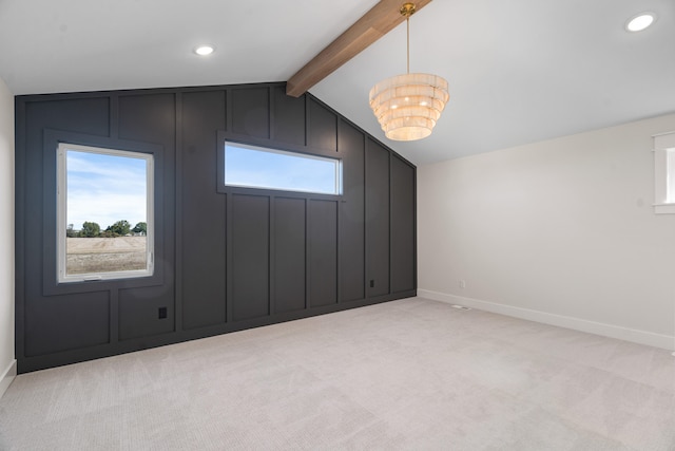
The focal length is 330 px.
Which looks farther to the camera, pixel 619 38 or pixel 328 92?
pixel 328 92

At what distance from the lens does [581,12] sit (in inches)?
101

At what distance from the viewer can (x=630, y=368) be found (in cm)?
294

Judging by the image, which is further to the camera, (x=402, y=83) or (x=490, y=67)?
(x=490, y=67)

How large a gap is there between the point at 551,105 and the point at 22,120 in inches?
207

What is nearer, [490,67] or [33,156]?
[33,156]

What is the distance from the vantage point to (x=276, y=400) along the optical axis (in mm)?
2396

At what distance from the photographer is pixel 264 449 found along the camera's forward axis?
1.87 metres

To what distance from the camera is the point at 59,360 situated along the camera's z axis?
3.01m

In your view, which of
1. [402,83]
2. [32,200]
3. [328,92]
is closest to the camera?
[402,83]

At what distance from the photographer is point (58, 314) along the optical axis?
119 inches

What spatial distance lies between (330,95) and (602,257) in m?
4.02

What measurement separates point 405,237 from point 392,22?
3.72m

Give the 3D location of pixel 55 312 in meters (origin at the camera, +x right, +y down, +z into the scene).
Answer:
(-2.58, 0.79, 3.02)

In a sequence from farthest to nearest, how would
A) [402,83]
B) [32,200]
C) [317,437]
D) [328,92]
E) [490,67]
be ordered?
1. [328,92]
2. [490,67]
3. [32,200]
4. [402,83]
5. [317,437]

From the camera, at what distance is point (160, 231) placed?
3.55 meters

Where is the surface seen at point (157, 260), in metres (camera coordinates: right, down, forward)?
(-1.93, 0.37, 3.53)

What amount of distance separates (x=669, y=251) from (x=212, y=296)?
498 centimetres

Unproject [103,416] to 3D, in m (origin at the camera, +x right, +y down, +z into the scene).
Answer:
(-1.55, 1.27, 2.19)

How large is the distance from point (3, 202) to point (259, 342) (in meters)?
2.53

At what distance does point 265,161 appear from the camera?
445cm

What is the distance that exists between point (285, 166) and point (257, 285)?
167 cm

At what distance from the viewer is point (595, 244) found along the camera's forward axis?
3.95 meters
